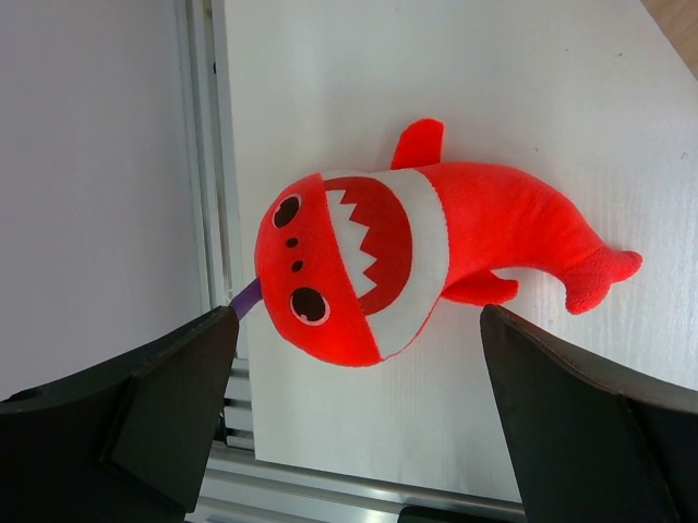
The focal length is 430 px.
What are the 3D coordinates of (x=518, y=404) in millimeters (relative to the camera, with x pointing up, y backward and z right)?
(-38, -113, 44)

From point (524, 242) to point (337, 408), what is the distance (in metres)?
0.20

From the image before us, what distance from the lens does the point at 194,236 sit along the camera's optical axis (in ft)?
1.28

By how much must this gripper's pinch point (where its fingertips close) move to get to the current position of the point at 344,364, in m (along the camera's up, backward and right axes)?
(-0.041, -0.099, -0.007)

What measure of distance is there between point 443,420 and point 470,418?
0.065 feet

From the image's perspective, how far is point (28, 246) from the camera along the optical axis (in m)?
0.27

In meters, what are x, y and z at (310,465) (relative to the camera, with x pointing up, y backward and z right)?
(-0.170, -0.354, -0.037)

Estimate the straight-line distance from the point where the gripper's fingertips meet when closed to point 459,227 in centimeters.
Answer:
10.5

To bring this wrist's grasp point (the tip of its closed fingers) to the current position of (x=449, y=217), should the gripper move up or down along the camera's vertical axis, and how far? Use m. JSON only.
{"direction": "up", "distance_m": 0.043}

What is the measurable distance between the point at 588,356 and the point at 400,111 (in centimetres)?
23.7

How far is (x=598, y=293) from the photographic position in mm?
226

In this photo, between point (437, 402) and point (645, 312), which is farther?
point (437, 402)

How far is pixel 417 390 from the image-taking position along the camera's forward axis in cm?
31.6

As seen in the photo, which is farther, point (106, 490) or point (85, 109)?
point (85, 109)

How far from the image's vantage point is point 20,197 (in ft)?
0.85

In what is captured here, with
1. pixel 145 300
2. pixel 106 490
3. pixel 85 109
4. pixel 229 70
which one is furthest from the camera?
pixel 145 300

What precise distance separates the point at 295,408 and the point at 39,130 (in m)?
0.27

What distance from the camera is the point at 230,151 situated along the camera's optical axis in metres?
0.35

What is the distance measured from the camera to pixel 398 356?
1.040 ft

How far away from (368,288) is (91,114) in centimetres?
24.4

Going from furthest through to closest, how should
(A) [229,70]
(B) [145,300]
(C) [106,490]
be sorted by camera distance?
(B) [145,300], (A) [229,70], (C) [106,490]

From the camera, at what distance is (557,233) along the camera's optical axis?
235 millimetres

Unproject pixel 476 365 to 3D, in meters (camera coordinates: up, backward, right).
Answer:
(-0.073, -0.300, 0.086)

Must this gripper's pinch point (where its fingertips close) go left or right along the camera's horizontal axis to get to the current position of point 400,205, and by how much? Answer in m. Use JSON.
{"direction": "right", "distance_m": 0.023}

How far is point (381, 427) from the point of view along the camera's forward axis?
329mm

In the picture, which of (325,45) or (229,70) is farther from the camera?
(229,70)

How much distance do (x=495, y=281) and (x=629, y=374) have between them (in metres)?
0.17
